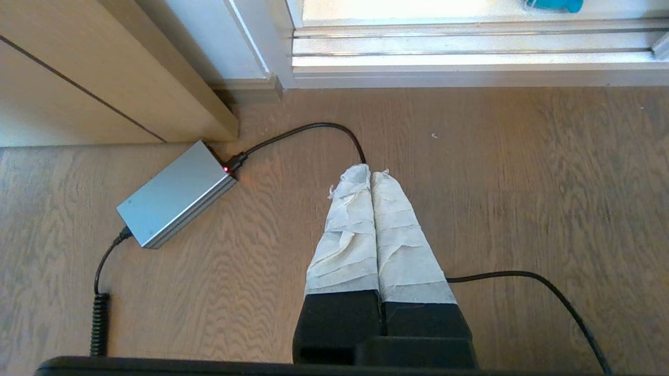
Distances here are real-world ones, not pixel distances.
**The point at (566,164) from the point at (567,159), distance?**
roughly 1.2 centimeters

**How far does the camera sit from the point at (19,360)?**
68.4 centimeters from the camera.

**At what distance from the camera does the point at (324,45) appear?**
It's about 70.5 centimeters away.

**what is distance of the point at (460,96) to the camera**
That's 73.0 centimeters.

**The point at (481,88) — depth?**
Roughly 73.0 centimeters.

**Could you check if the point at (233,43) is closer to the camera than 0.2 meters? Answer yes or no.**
No

